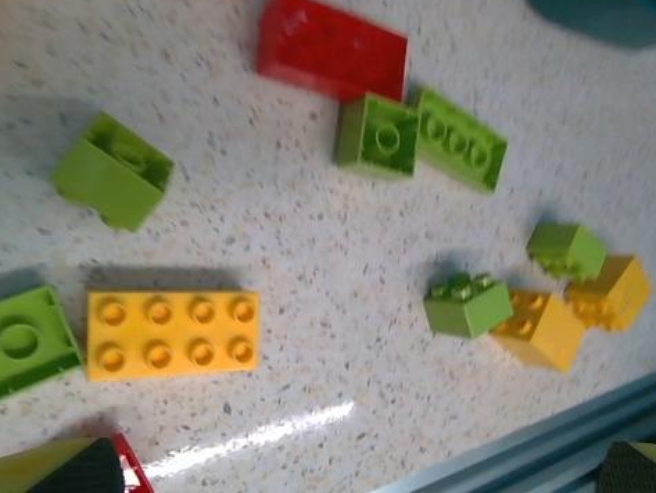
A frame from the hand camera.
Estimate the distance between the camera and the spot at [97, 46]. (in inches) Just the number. 8
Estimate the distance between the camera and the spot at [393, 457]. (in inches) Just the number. 11
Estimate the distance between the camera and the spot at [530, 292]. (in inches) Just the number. 12
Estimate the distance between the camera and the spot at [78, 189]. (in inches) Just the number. 7
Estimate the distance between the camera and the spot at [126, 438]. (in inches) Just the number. 8
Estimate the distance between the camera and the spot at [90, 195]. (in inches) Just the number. 7
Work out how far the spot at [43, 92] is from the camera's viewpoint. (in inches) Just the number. 8
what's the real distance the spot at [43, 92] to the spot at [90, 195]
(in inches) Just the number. 2
